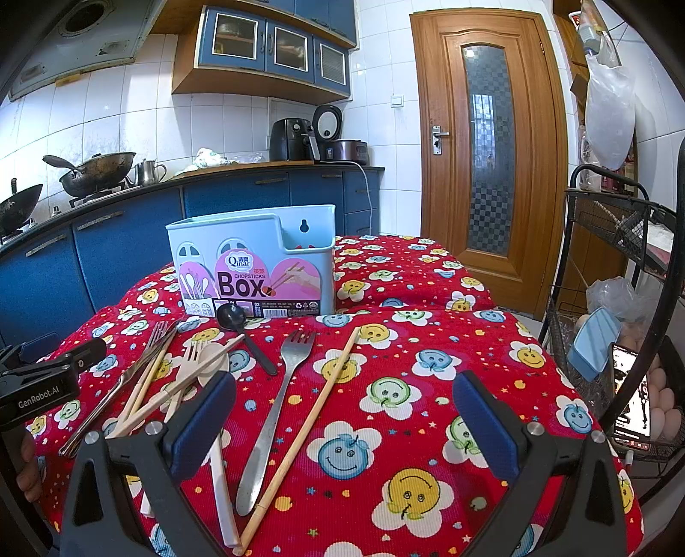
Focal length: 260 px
nearest to cam (the surface at x=229, y=92|the surface at x=326, y=228) - the surface at x=326, y=228
the surface at x=230, y=256 farther than the surface at x=481, y=444 by - 17.0 cm
the surface at x=348, y=452 z-depth - 12.3 cm
measured distance the surface at x=229, y=92 to the surface at x=326, y=228 - 142.9 cm
